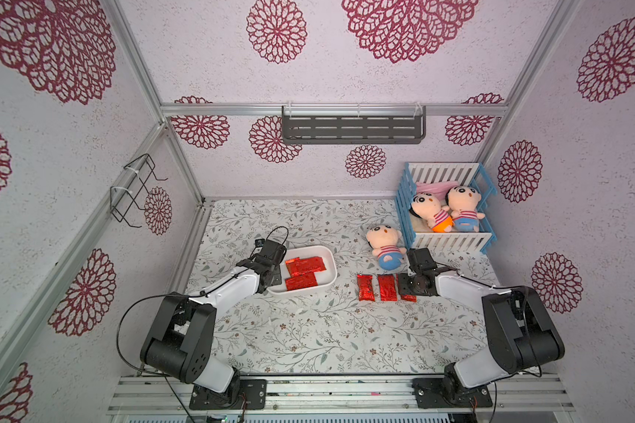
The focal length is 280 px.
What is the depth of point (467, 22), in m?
0.777
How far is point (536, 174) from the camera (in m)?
0.867
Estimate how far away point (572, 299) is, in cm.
74.3
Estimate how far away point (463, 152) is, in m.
1.121
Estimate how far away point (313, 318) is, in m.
0.894
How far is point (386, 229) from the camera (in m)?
1.013
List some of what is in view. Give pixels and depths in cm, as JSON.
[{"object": "aluminium base rail", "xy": [137, 394], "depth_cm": 76.5}, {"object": "plush doll orange shorts", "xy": [427, 207], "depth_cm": 103.0}, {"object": "plush doll blue shorts crib", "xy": [463, 201], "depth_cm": 102.0}, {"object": "pink blanket", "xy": [439, 190], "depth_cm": 111.7}, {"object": "blue white toy crib", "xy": [469, 173], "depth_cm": 110.4}]
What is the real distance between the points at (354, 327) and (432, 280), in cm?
31.5
